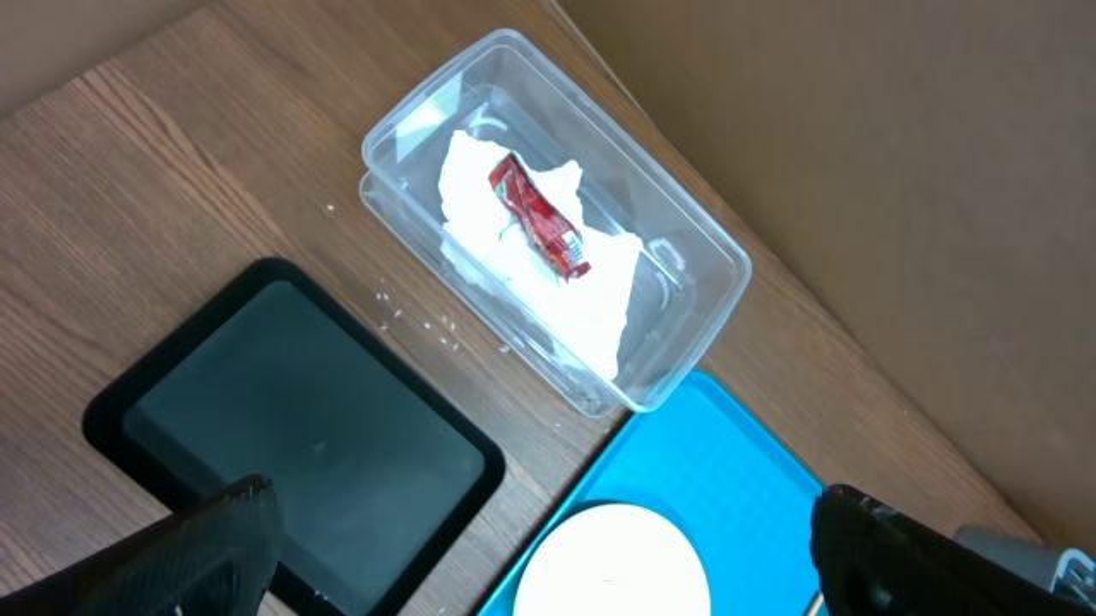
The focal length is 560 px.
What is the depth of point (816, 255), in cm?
61.4
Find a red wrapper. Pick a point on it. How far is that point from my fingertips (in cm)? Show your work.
Where the fingertips would meet: pixel (545, 505), depth: about 9.5 cm
Red wrapper: pixel (553, 236), depth: about 52.9 cm
Ahead = object depth - fingertip depth = 52.9 - 9.5 = 43.4 cm
Right of the fingertips: about 0.4 cm
Down from the fingertips: about -10.2 cm
Straight-line distance = sqrt(ahead^2 + right^2 + down^2) = sqrt(43.4^2 + 0.4^2 + (-10.2)^2) = 44.6 cm
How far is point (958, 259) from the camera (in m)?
0.494
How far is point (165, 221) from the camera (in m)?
0.461
